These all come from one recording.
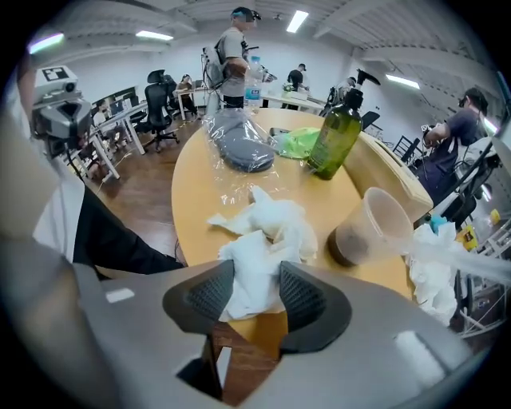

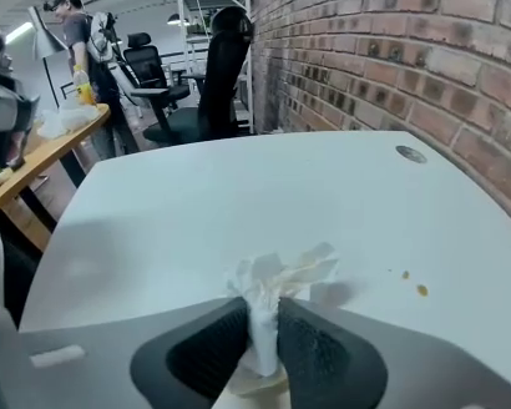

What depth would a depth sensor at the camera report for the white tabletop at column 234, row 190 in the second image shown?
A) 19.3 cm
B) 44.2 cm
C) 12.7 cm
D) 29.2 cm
A
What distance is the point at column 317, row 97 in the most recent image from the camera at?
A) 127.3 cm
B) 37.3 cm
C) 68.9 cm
C
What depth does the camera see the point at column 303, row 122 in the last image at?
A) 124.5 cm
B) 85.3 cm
B
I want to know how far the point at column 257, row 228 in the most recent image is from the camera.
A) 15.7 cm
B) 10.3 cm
A
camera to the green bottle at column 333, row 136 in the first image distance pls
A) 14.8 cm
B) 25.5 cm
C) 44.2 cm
A
